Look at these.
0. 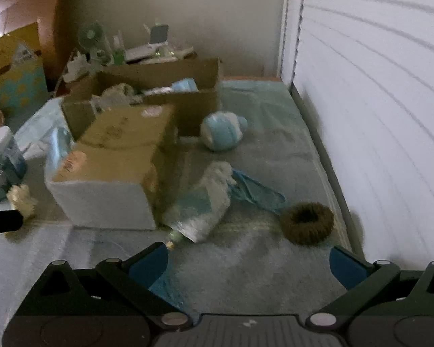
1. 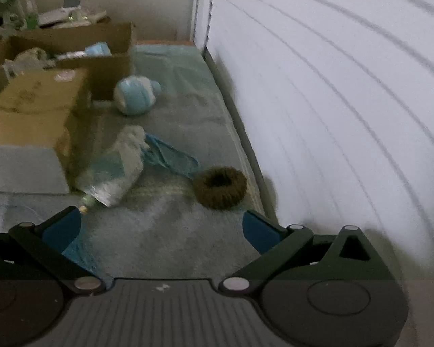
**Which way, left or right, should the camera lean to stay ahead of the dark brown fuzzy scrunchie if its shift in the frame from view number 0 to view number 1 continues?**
Left.

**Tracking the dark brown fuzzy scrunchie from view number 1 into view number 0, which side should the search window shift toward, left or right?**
Right.

